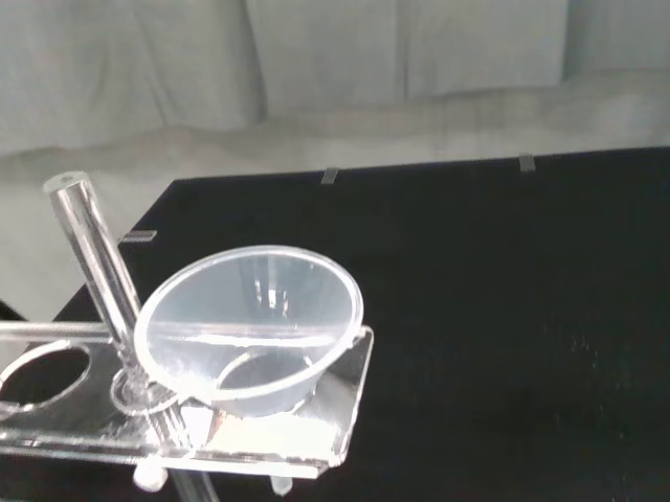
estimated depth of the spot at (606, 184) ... 0.74 metres.
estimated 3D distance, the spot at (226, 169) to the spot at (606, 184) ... 0.73 metres.
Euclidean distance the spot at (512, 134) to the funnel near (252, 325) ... 0.90 metres.
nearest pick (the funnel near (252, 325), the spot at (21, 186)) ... The funnel near (252, 325).
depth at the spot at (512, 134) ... 1.10 metres.
